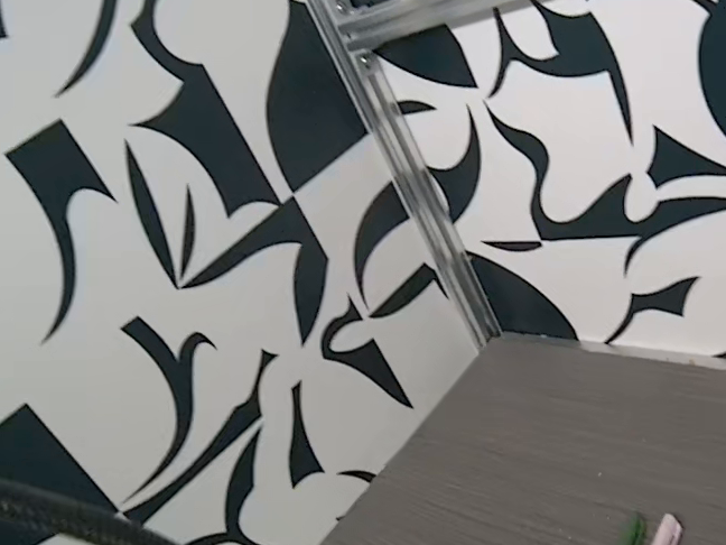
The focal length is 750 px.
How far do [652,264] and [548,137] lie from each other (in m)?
0.17

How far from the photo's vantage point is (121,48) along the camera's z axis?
0.78 m

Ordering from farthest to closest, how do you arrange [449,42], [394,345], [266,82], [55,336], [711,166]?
[394,345]
[266,82]
[449,42]
[55,336]
[711,166]

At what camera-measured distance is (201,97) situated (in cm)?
82.3

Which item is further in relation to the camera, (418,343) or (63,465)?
(418,343)

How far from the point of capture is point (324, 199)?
90.7cm

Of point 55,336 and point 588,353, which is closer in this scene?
point 55,336

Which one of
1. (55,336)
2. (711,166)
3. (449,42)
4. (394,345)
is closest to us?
(711,166)

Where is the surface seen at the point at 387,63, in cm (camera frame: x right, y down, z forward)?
(3.5, -22.4, 89.8)

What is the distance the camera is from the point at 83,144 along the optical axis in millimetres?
762

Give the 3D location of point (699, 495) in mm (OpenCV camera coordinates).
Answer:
(295, 183, 608)

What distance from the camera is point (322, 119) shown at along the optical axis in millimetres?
906

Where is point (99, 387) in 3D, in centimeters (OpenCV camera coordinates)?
(-24.1, 10.5, 77.4)

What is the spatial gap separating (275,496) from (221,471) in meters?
0.07

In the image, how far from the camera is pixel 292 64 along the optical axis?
883 mm

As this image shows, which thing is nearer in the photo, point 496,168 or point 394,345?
point 496,168

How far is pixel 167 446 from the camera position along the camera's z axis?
81.2cm

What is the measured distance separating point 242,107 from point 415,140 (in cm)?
21.0

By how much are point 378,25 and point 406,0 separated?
5.7cm

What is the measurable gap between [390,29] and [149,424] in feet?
1.49

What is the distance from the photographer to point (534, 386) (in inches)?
33.62

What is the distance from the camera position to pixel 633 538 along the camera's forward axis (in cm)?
60.2

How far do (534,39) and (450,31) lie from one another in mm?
107
